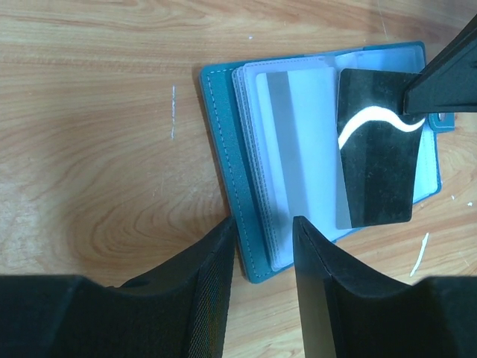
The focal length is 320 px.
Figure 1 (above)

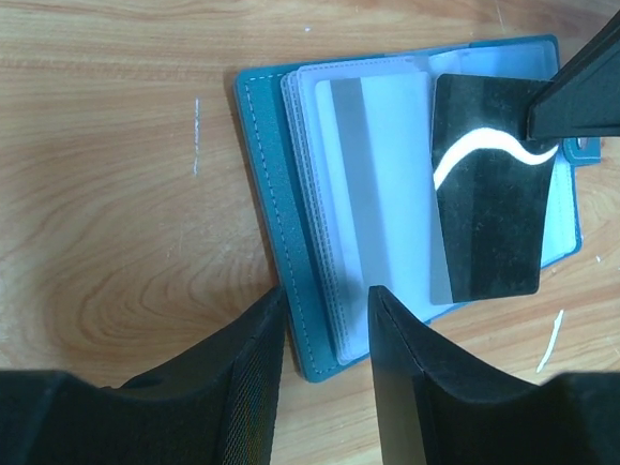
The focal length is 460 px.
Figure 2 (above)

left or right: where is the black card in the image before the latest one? right
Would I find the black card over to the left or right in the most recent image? right
